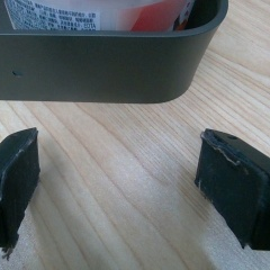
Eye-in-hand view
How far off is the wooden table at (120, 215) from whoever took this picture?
~9.7 centimeters
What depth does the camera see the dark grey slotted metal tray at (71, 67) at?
~9.7 centimeters
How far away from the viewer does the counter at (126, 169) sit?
~10.7 centimeters
